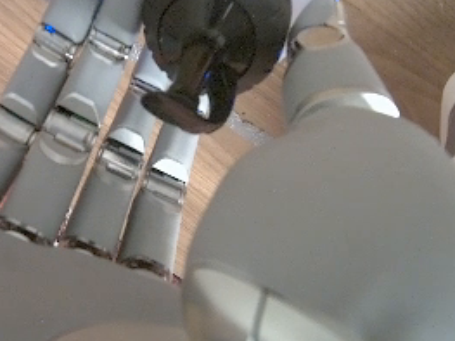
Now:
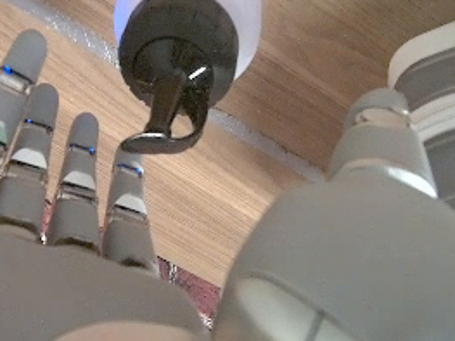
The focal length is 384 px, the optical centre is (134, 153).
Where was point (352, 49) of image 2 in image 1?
[403, 67]
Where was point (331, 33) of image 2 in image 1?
[381, 48]
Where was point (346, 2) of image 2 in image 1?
[402, 15]
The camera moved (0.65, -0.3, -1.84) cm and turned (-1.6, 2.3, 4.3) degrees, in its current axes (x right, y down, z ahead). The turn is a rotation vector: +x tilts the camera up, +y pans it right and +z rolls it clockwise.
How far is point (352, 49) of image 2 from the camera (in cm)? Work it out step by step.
In image 1: (403, 67)
Lens distortion: small, but non-square pixels can throw off triangulation
Depth ≈ 29.1 cm
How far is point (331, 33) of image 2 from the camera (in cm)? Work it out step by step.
In image 1: (381, 48)
Lens distortion: small, but non-square pixels can throw off triangulation
Depth ≈ 28.7 cm
